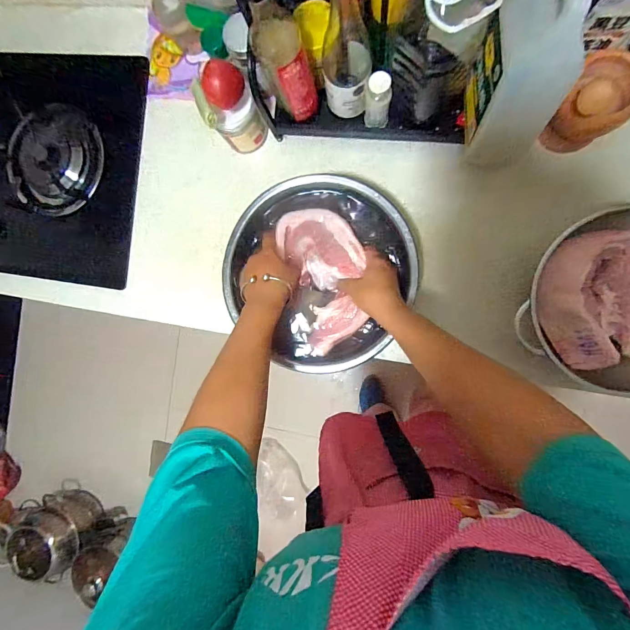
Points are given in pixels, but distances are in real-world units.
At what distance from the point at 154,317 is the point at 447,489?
576 mm

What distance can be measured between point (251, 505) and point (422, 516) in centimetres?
15.7

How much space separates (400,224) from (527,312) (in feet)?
0.71

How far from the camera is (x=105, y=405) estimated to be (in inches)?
79.65

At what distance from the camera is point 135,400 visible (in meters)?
2.15

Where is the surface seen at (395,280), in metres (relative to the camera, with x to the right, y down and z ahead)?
(0.116, -0.050, 0.510)

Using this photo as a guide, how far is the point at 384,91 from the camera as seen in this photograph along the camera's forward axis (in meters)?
0.49

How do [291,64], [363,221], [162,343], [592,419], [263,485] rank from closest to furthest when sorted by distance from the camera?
1. [291,64]
2. [363,221]
3. [263,485]
4. [592,419]
5. [162,343]

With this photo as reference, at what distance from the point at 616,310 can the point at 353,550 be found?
502 mm

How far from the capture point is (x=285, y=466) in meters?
1.38

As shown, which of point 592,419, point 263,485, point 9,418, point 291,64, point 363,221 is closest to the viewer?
point 291,64

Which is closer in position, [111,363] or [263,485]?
[263,485]

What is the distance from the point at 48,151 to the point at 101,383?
1.69 meters

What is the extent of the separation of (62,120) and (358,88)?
1.801 feet

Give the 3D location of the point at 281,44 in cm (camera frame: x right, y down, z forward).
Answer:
(-4.1, -34.0, 44.4)

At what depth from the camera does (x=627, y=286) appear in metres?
0.50

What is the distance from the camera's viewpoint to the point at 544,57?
0.36 metres

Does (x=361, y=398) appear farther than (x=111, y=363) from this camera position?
No

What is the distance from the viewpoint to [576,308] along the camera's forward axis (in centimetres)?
49.3

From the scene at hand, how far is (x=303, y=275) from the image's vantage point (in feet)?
1.82

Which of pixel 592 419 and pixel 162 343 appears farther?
pixel 162 343

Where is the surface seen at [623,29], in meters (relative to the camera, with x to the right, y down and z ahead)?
(0.385, -0.356, 0.441)

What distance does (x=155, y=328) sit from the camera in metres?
2.25
